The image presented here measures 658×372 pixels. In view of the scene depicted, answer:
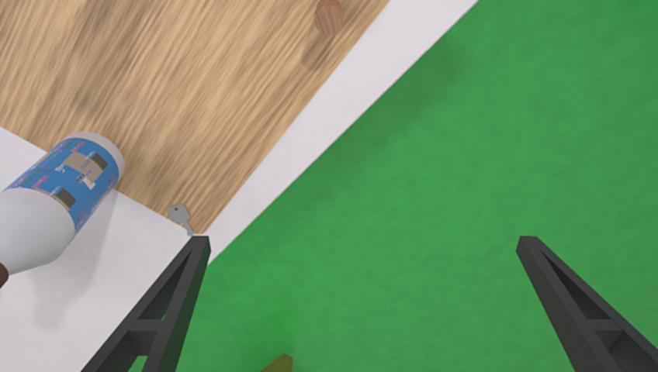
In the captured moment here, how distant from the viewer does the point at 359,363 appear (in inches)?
79.53

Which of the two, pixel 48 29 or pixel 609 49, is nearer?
pixel 48 29

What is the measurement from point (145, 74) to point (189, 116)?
5.5cm

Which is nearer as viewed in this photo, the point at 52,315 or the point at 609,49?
the point at 52,315

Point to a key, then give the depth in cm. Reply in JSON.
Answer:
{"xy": [181, 216], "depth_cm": 49.6}

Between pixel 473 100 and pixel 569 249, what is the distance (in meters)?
0.749

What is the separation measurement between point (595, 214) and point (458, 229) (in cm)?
48.1

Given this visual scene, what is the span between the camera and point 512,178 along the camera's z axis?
150.8 cm

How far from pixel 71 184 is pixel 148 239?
5.98 inches

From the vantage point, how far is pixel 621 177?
150.6cm

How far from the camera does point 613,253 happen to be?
1680mm

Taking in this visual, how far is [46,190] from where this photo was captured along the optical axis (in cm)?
36.0

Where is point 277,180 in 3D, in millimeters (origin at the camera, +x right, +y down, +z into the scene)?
(-55, -5, 478)

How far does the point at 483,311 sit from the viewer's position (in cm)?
184.4

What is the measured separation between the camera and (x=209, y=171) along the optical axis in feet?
1.542

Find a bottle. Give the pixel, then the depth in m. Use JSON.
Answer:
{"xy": [55, 201], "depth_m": 0.359}

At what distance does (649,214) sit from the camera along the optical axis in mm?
1585

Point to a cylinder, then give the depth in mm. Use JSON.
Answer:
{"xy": [328, 16], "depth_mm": 348}

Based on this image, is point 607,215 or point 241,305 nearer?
point 607,215

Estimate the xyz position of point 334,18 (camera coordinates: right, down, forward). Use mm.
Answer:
(4, -131, 348)
